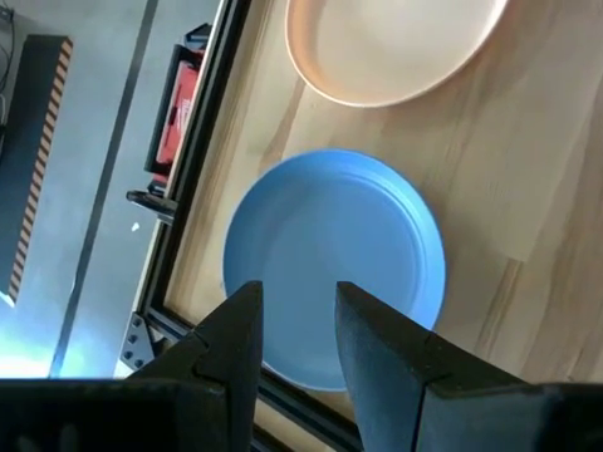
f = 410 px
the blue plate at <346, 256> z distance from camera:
0.36m
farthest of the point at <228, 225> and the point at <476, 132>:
the point at <228, 225>
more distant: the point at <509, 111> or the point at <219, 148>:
the point at <219, 148>
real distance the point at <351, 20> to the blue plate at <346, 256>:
0.21m
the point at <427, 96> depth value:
0.34m
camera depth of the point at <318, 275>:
0.37m
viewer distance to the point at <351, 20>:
0.37m
